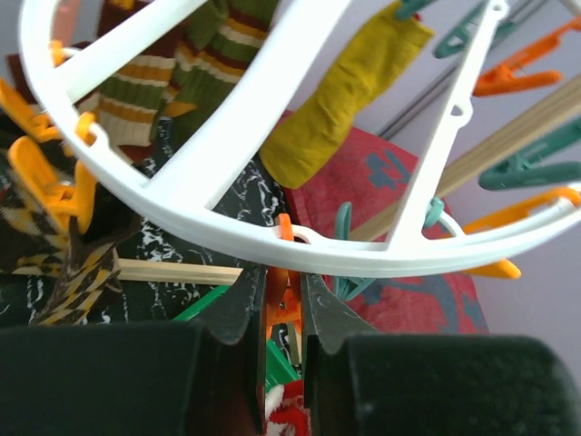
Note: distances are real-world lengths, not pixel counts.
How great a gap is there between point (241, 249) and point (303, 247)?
0.020m

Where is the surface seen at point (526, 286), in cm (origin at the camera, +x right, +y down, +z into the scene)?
(48.0, 13.4, 71.8)

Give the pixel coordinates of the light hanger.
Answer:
(227, 145)

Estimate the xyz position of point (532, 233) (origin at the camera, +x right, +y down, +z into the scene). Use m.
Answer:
(0.090, 0.005, 0.132)

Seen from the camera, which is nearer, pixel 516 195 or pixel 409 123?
pixel 516 195

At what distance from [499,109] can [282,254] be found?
813 millimetres

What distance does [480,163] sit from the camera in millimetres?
346

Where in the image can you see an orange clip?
[282, 311]

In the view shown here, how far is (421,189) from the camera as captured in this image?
0.421 ft

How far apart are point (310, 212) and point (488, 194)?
0.411m

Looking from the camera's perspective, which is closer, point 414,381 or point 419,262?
point 414,381

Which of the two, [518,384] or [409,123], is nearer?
[518,384]

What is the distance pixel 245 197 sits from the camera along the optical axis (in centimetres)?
68.1

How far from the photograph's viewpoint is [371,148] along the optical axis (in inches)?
28.42

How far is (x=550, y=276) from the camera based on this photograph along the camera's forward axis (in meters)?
0.683

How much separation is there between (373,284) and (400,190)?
0.202 metres

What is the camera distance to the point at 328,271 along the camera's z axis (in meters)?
0.116

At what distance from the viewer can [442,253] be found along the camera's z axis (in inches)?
4.71

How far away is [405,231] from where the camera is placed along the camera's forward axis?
4.72 inches
